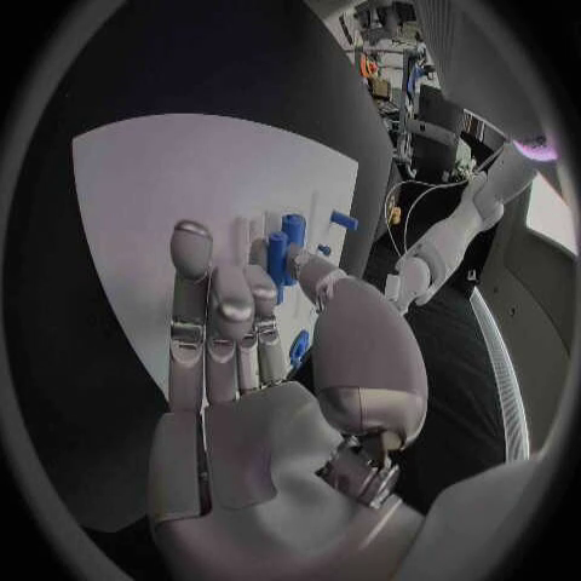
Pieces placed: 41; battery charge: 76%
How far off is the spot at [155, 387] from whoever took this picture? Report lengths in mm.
Around 123 mm.

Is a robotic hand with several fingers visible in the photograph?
Yes, a robotic hand with several fingers is visible.

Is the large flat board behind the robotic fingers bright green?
No, it is whitish.

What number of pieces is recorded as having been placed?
The record states that 41 pieces have been placed.

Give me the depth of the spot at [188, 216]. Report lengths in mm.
Around 102 mm.

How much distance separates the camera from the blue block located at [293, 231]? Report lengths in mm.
Around 153 mm.

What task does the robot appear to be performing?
Handling small objects on a board

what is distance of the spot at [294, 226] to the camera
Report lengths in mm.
Around 151 mm.

